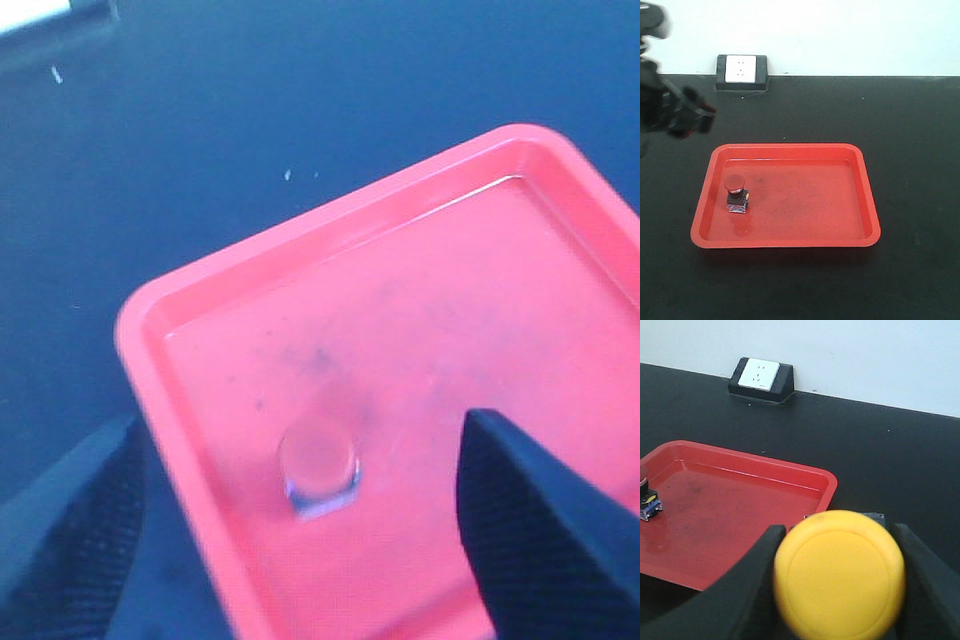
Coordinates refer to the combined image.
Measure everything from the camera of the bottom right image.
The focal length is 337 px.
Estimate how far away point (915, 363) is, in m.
0.791
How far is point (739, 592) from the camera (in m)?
0.073
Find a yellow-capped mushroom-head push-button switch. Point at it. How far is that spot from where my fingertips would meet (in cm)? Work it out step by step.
Where the fingertips would meet: at (837, 549), depth ≈ 12.0 cm
Yellow-capped mushroom-head push-button switch: at (838, 582), depth ≈ 8.6 cm
Forward = object depth - fingertip depth = 8.6 - 12.0 = -3.4 cm
Right of the fingertips ≈ 0.0 cm
Down from the fingertips ≈ 0.0 cm
Straight-line distance = √(forward² + right² + down²) = √((-3.4)² + 0.0² + 0.0²) = 3.4 cm
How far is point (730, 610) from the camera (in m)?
0.067
